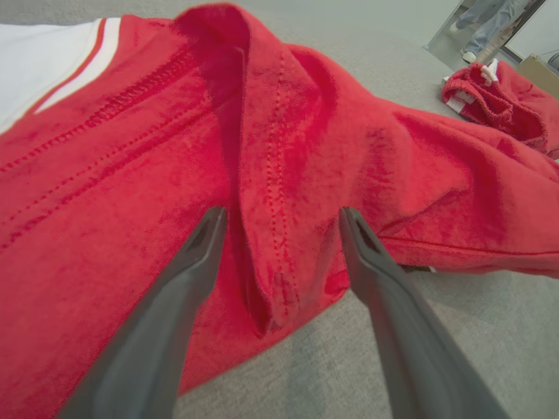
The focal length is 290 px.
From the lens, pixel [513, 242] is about 133 millimeters away.
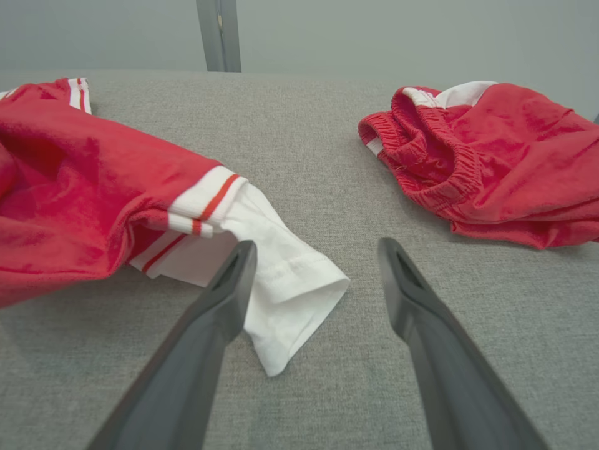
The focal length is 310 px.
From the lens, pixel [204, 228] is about 131 millimeters away.
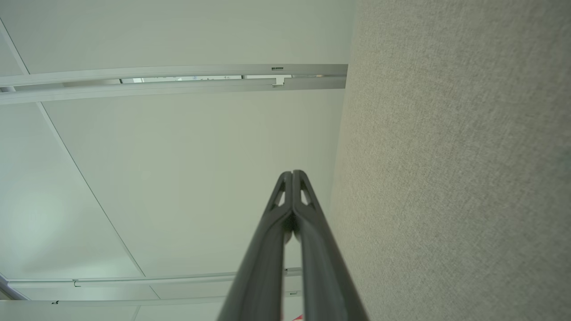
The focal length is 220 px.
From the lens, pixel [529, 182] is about 111 millimeters away.
